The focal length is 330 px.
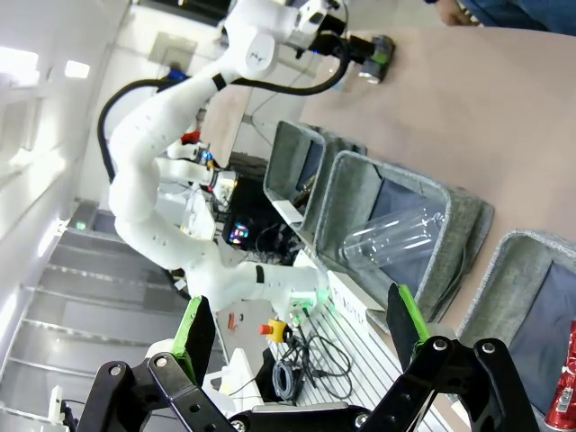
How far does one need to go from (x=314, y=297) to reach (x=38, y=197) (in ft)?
11.705

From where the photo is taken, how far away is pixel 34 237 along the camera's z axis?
3.069 meters

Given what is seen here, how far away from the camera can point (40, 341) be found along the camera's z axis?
275.4cm

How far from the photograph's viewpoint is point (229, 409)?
1026 millimetres

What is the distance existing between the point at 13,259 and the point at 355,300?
11.736ft

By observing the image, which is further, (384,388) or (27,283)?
(27,283)

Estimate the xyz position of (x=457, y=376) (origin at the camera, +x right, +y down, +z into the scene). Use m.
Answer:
(0.054, 0.049, 0.087)

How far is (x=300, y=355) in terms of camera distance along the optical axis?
101.1 cm

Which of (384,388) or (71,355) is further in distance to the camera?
(71,355)

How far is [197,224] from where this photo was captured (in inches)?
88.54

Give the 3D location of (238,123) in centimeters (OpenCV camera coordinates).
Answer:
(-29.0, -56.6, 181.5)

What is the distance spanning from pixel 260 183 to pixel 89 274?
3281mm

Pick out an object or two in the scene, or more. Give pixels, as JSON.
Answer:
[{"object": "red can", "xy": [566, 388]}]

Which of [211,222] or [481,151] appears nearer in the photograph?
[481,151]

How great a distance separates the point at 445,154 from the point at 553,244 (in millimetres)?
304

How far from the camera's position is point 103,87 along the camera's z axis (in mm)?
4287

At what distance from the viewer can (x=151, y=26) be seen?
4.195 meters

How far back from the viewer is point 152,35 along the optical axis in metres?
4.256
